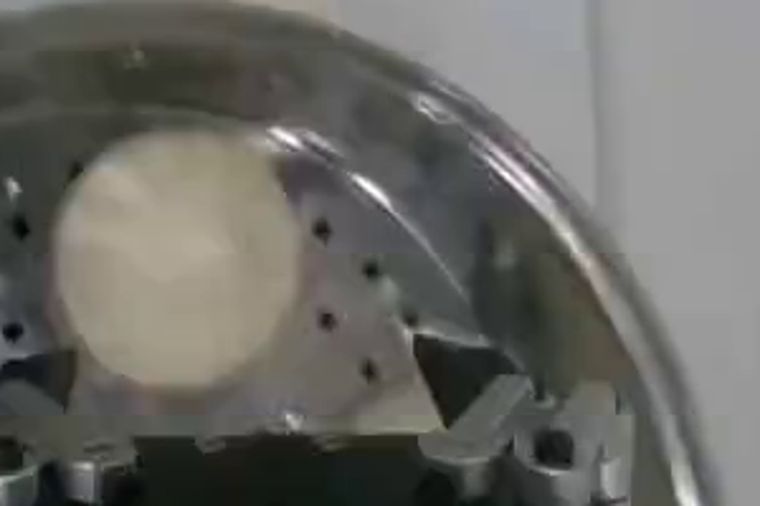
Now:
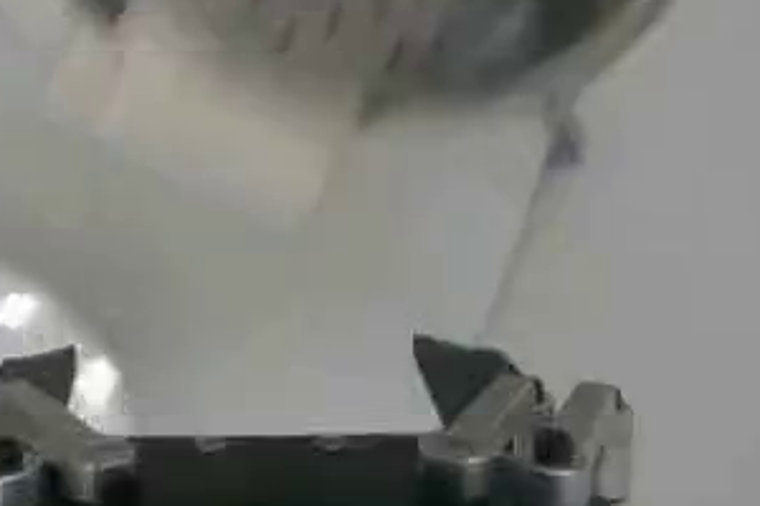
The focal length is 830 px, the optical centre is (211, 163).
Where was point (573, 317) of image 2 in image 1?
out of view
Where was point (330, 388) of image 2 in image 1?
out of view
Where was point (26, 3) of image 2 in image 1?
out of view
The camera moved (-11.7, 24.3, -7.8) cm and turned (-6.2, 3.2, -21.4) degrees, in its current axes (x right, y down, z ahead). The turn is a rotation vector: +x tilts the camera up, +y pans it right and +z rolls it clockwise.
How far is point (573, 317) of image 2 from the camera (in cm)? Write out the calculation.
In image 1: out of view, so can't triangulate
Depth: about 49.2 cm
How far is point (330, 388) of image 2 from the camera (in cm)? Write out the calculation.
In image 1: out of view, so can't triangulate
Depth: about 49.5 cm
